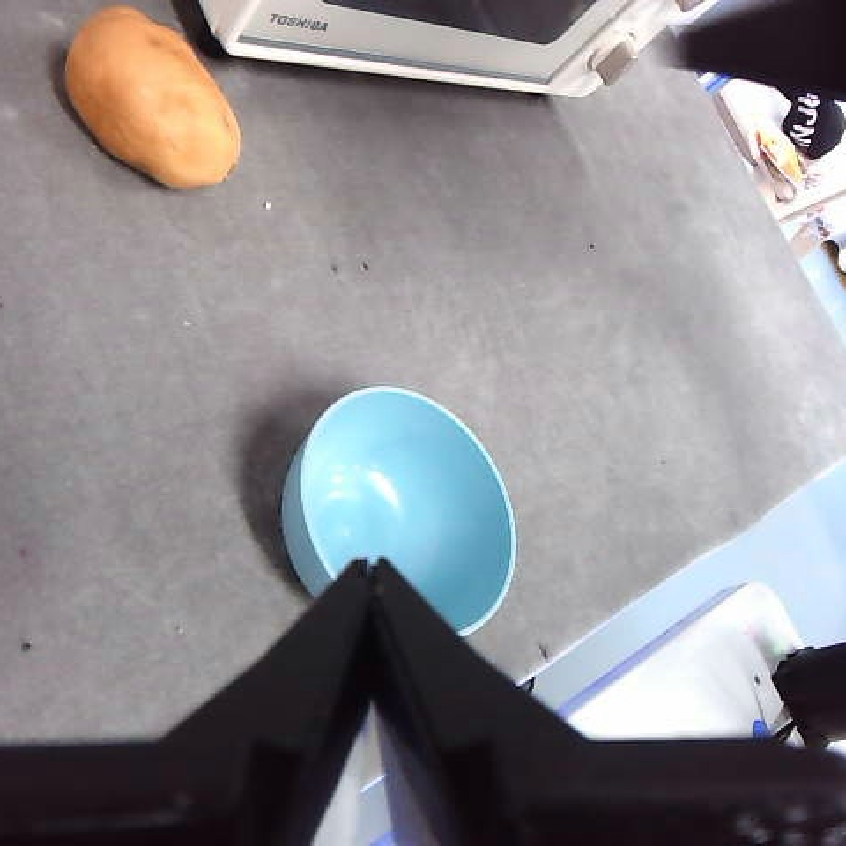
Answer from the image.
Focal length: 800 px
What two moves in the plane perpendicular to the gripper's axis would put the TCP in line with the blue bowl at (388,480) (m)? The gripper should go 0.009 m right and 0.102 m down.
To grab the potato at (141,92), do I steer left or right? It's left for the potato at (141,92).
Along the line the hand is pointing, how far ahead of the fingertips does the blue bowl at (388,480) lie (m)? I'd say 0.275 m.
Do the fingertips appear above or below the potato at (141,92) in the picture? In the picture, the fingertips are below the potato at (141,92).
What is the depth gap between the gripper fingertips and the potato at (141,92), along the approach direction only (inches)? About 12.1 in.
